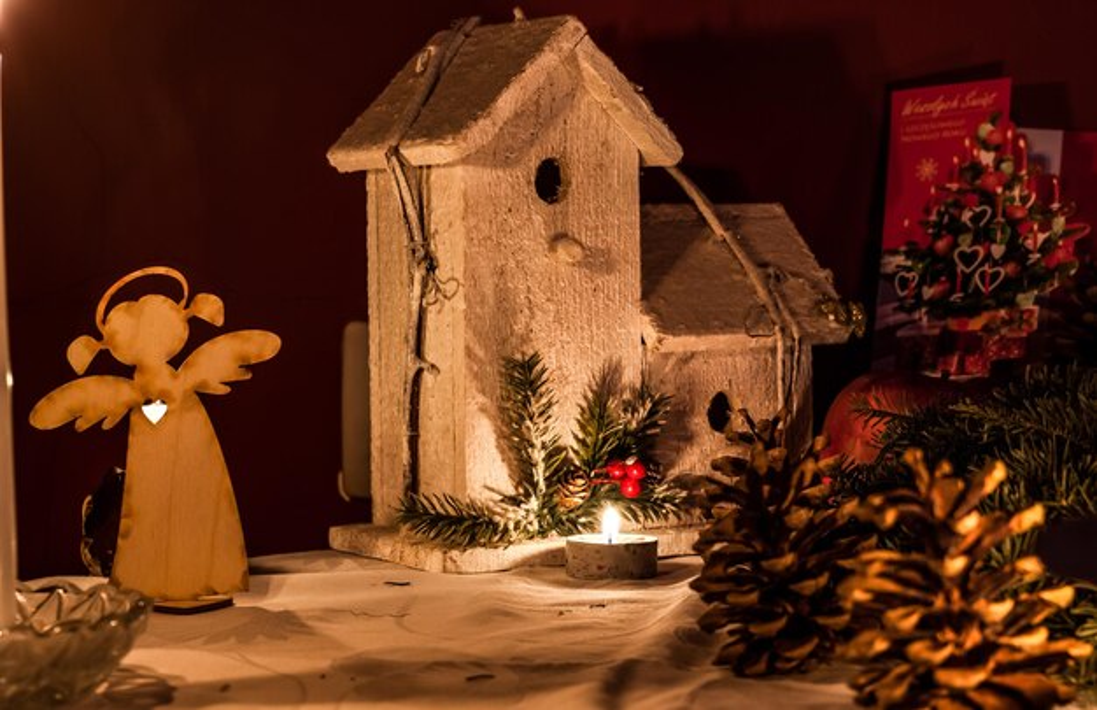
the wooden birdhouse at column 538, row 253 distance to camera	102 cm
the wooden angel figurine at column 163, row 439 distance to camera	91 cm
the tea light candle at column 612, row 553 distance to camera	96 cm
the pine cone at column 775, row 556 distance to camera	81 cm
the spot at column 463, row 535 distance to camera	99 cm
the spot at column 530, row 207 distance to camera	102 cm
